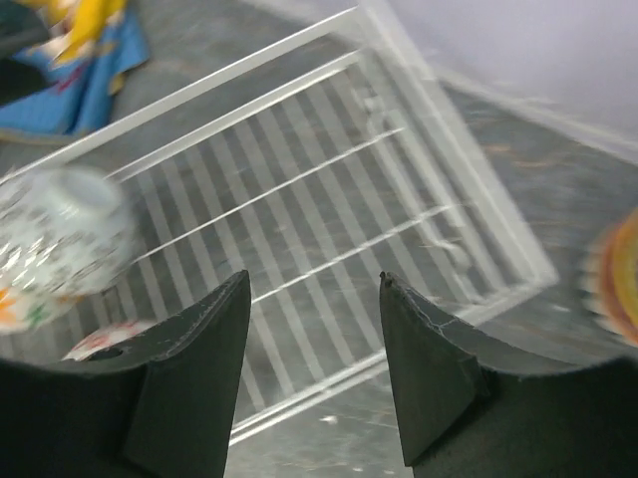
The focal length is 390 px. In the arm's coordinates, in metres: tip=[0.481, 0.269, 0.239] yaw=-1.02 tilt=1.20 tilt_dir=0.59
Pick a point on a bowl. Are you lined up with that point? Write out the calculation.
Bowl: at (70, 239)
Where the gripper would land if lowered straight down: (339, 330)
Gap right in the image ~ -0.188 m
Gap up in the image ~ 0.055 m
Image right, in the arm's axes = (cos(yaw), sin(yaw)) = (cos(-1.02), sin(-1.02)) = (0.523, -0.852)
Image up, in the arm's axes = (-sin(yaw), cos(yaw)) = (0.852, 0.523)
Move = gap right * image right + gap up * image up = -0.188 * (0.523, -0.852) + 0.055 * (0.852, 0.523) = (-0.051, 0.189) m
Goal = tip + move = (0.481, 0.269) + (-0.051, 0.189) = (0.430, 0.458) m
Distance to move = sqrt((-0.051)**2 + 0.189**2) = 0.196 m
Lined up (within 0.02 m)? 0.196 >= 0.02, so no
